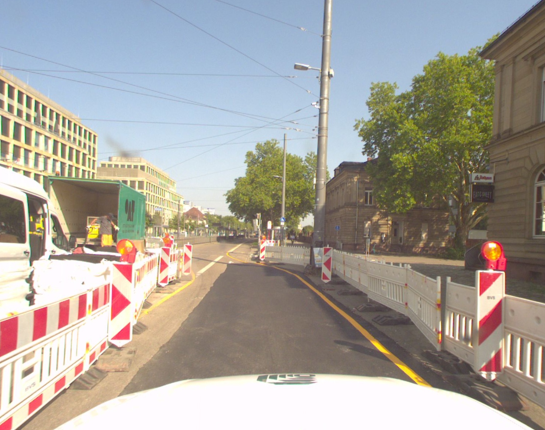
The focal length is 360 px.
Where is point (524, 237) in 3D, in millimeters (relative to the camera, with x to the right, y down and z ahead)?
(10007, 889, 13861)

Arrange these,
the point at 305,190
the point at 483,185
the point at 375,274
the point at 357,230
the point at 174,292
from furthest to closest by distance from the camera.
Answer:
the point at 305,190 > the point at 357,230 > the point at 483,185 > the point at 174,292 > the point at 375,274

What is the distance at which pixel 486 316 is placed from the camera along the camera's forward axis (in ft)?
11.8

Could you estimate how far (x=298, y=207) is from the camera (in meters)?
64.1

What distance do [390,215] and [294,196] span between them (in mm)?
20150

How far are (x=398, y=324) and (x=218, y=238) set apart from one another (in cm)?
5920

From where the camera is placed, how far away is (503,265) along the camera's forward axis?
1486 centimetres

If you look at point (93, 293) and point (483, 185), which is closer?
point (93, 293)

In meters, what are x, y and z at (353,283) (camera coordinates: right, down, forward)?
(2.51, 2.08, 10.75)

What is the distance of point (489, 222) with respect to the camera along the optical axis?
16141 millimetres

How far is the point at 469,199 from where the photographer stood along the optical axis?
15.9 meters

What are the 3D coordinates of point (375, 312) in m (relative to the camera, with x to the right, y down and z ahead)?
(2.26, 2.11, 7.62)

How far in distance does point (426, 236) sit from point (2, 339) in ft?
148

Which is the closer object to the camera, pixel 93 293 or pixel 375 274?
pixel 93 293

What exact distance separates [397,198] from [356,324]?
29150 millimetres

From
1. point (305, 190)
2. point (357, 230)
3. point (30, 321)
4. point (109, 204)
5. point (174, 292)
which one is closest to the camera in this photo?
point (30, 321)

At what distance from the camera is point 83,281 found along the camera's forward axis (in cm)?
478

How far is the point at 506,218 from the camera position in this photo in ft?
49.2

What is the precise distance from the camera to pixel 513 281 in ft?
42.8

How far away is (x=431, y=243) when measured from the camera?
142 feet

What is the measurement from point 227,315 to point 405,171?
29659 mm

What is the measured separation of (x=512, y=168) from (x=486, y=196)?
152 cm
